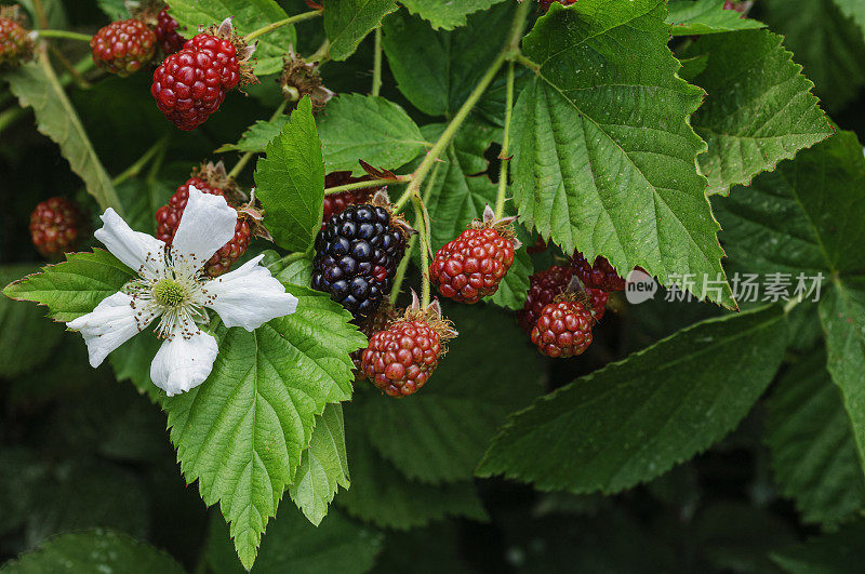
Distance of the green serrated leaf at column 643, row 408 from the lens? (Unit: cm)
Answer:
About 22.9 cm
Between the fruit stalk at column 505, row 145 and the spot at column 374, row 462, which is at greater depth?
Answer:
The spot at column 374, row 462
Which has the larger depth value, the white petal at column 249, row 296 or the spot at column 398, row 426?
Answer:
The spot at column 398, row 426
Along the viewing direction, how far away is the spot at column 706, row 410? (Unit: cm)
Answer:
About 23.5 cm
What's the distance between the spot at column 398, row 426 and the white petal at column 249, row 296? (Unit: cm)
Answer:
About 9.8 cm
